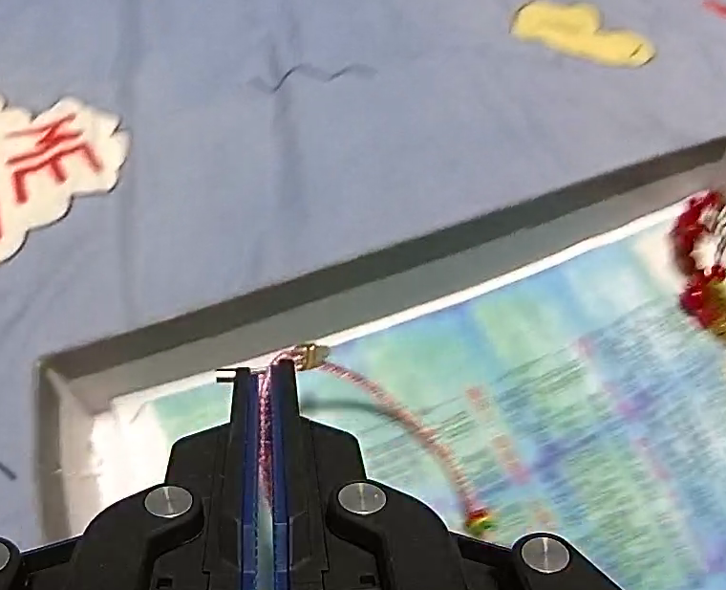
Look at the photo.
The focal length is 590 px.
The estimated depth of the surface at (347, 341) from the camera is 18.6 cm.
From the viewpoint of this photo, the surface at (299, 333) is 17.6 cm away.
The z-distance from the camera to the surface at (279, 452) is 8.9 cm.
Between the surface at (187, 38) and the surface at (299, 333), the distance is 18.9 cm.
